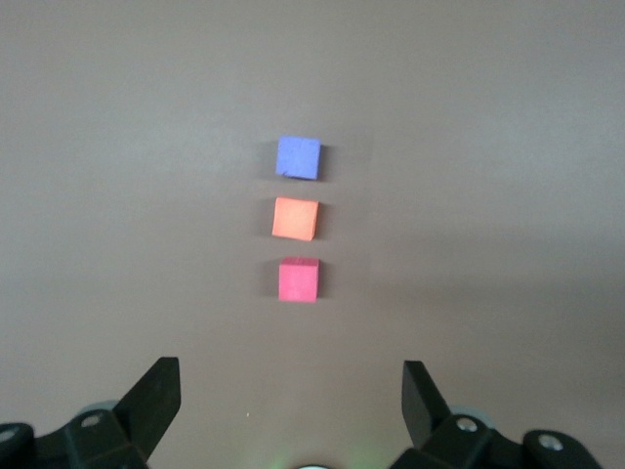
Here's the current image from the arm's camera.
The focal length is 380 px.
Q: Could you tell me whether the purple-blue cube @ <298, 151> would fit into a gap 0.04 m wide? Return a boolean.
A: False
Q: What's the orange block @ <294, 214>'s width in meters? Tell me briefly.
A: About 0.065 m.
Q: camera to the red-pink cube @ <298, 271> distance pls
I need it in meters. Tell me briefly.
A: Depth: 0.599 m.
